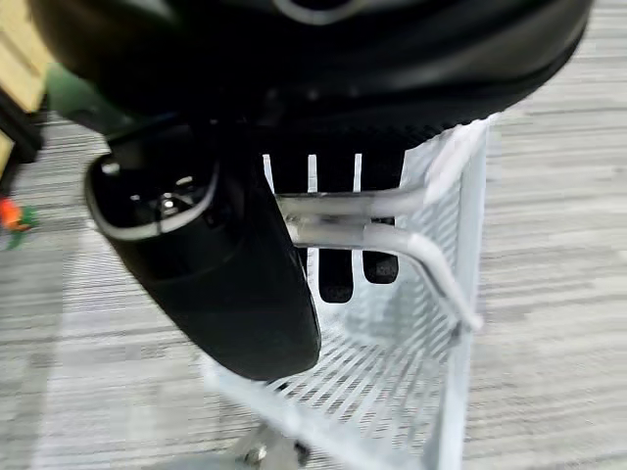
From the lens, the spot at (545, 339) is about 0.602 m away.
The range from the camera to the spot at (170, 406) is 0.576 m.
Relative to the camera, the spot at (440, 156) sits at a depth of 0.130 m.
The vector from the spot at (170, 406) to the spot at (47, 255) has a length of 0.500 m.
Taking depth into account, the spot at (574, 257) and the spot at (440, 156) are 0.775 m apart.
